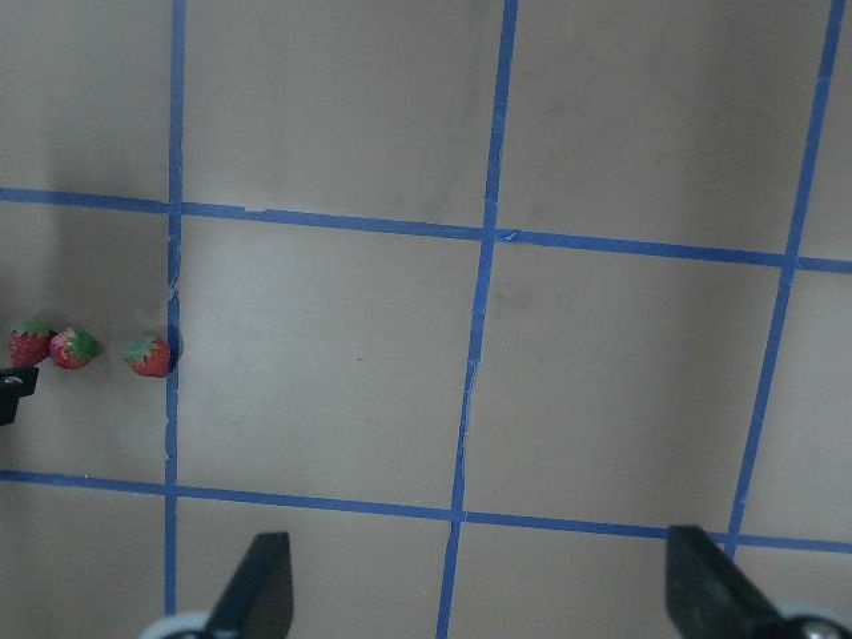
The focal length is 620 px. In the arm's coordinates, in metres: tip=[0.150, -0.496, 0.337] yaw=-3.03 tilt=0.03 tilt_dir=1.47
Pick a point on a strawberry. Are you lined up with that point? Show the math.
Strawberry: at (31, 338)
Going straight down, the gripper lands at: (450, 336)
Offset right in the image ≈ -0.322 m
Offset up in the image ≈ 0.009 m
Image right, in the arm's axes = (cos(yaw), sin(yaw)) = (cos(-3.03), sin(-3.03)) = (-0.994, -0.111)
Image up, in the arm's axes = (-sin(yaw), cos(yaw)) = (0.111, -0.994)
Move = offset right * image right + offset up * image up = -0.322 * (-0.994, -0.111) + 0.009 * (0.111, -0.994) = (0.321, 0.027) m
Goal = tip + move = (0.150, -0.496) + (0.321, 0.027) = (0.471, -0.469) m
Length of the move = sqrt(0.321^2 + 0.027^2) = 0.322 m
Lined up (within 0.02 m)? 0.322 >= 0.02, so no
